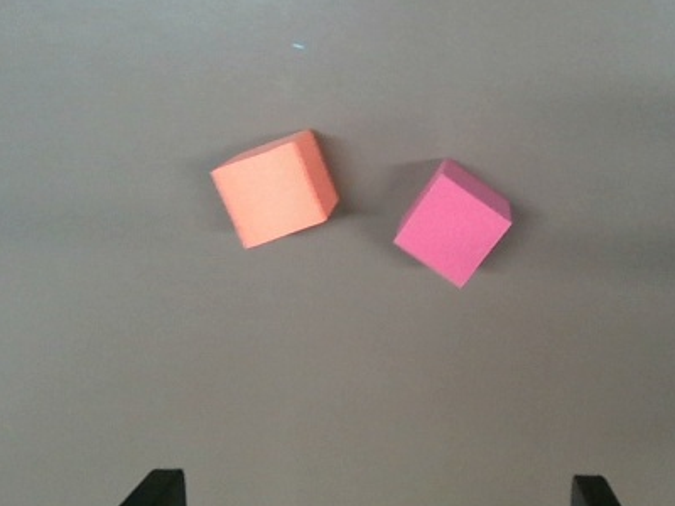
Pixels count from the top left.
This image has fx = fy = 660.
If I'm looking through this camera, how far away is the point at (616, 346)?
0.524 metres
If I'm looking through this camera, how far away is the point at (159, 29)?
0.496 metres
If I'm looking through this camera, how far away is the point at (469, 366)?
0.550 metres
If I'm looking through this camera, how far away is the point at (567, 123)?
0.471 metres
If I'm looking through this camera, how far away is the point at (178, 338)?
0.581 metres
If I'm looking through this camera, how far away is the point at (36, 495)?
0.663 metres
